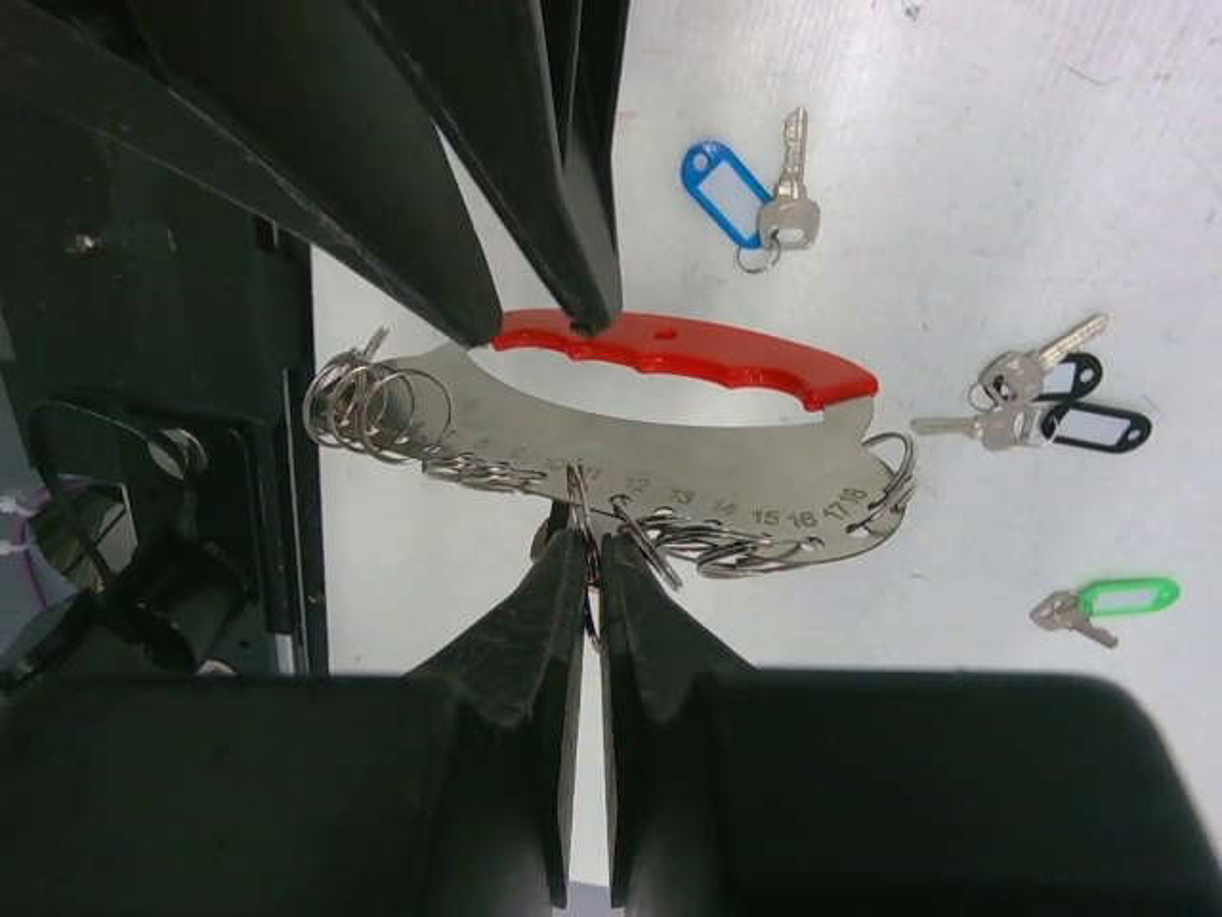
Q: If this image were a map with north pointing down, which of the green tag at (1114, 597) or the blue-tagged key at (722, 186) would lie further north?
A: the green tag
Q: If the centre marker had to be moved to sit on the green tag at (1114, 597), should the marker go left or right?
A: right
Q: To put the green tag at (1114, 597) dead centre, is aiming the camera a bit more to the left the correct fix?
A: no
